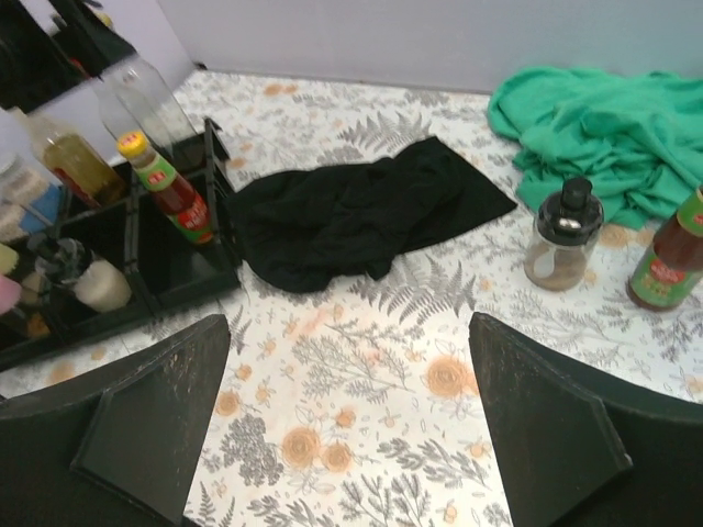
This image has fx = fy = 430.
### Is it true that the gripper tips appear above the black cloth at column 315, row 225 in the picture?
No.

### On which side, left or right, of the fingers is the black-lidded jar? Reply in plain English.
Hmm, right.

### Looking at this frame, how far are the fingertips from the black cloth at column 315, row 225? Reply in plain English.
40.8 centimeters.

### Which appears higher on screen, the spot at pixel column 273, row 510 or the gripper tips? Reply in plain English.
In the image, the gripper tips appear higher than the spot at pixel column 273, row 510.

